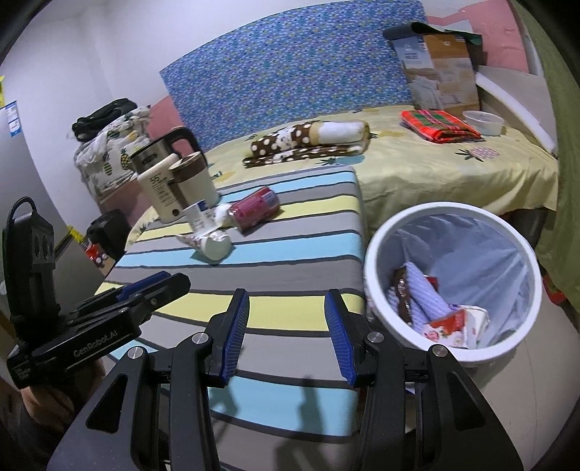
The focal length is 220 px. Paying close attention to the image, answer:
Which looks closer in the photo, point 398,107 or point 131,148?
point 131,148

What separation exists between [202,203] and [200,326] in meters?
0.224

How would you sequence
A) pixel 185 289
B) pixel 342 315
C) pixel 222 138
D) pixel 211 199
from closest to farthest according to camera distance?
pixel 342 315, pixel 185 289, pixel 211 199, pixel 222 138

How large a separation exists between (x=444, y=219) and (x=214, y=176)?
96.4 centimetres

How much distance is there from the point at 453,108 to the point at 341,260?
1.186 m

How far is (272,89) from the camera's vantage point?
1248 millimetres

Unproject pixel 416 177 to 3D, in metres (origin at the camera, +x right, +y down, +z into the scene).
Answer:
(0.366, -0.173, 0.520)

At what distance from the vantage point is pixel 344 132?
69.3 cm

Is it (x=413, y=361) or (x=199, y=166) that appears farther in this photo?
(x=199, y=166)

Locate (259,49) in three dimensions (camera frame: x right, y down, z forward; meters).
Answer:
(-0.155, -1.251, 1.053)

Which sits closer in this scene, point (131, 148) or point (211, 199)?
point (211, 199)

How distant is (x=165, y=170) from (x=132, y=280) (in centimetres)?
28.1

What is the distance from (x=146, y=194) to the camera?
1.685 feet

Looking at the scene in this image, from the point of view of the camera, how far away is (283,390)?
6.65 inches

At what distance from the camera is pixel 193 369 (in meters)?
0.061

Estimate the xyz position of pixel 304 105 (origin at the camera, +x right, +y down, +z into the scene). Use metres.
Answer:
(0.140, -0.899, 1.296)

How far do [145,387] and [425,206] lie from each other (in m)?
0.361

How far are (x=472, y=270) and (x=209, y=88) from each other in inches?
68.35

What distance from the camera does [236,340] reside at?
88mm

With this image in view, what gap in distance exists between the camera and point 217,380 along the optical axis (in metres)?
0.065

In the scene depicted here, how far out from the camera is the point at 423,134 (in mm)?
662

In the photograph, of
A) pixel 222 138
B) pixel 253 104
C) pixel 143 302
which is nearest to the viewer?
pixel 143 302

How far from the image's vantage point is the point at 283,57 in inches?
42.60
